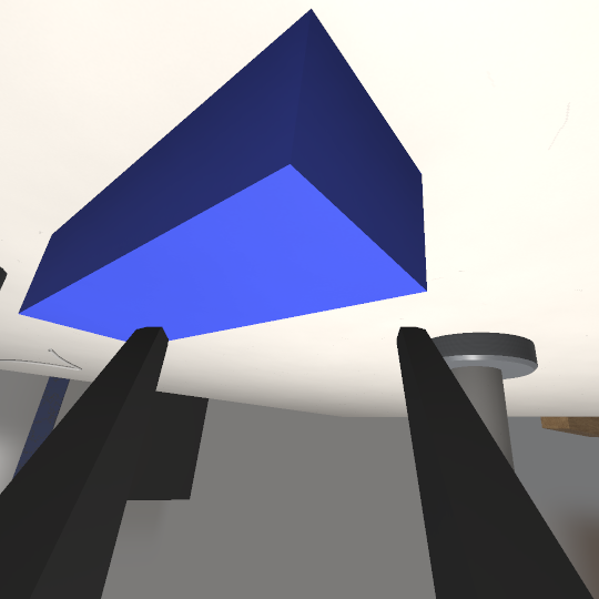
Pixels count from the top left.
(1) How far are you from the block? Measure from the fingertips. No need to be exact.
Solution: approx. 5 centimetres
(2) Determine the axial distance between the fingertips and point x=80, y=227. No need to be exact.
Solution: approx. 5 centimetres
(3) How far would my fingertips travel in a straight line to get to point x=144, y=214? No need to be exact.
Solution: approx. 5 centimetres
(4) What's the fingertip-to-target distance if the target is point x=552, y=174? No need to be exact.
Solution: approx. 10 centimetres
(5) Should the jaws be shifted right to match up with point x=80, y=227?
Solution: nope
